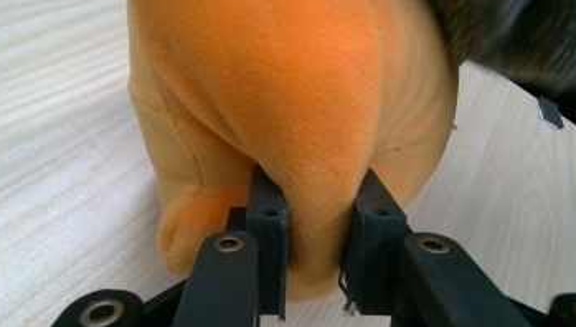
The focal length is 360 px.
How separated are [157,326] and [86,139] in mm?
126

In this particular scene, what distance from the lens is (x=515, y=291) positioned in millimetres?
199

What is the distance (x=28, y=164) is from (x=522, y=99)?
41.7 centimetres

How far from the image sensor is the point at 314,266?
0.299 ft

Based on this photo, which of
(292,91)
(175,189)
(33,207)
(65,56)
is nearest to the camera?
(292,91)

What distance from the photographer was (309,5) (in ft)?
0.23

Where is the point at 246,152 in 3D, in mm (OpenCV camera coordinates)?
(-10, -3, 86)

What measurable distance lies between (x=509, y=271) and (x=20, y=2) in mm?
319

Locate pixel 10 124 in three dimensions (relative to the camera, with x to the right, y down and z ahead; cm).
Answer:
(-12.1, -1.7, 15.2)

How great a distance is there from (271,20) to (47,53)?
0.17 metres

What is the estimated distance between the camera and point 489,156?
278mm

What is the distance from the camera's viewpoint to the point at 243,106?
7.6cm

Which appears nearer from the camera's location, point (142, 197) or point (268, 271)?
point (268, 271)

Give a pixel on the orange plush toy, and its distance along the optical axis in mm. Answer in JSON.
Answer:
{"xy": [292, 98], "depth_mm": 74}

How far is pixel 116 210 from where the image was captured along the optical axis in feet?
0.48

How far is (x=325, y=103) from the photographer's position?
75 mm

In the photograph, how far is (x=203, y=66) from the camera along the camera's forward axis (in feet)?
0.27

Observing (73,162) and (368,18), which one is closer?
(368,18)
